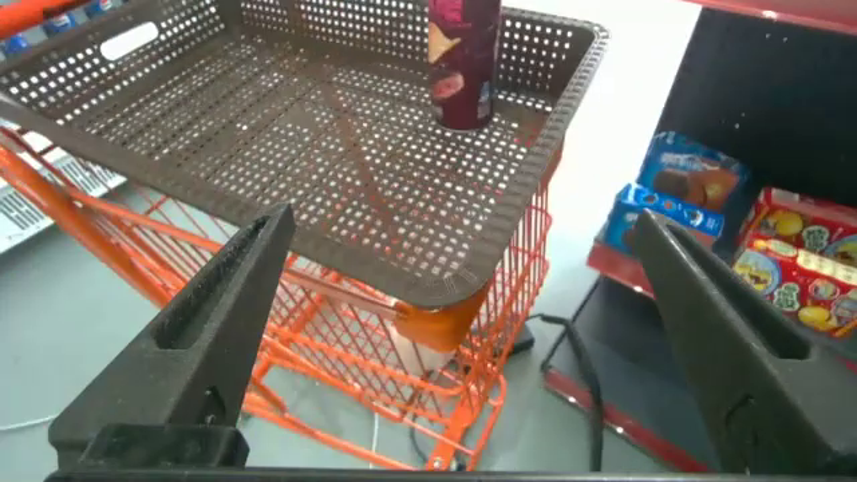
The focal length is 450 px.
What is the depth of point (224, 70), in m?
0.58
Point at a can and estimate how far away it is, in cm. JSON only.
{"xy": [457, 95], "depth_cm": 44.6}
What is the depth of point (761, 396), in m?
0.08
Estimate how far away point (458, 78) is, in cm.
43.1
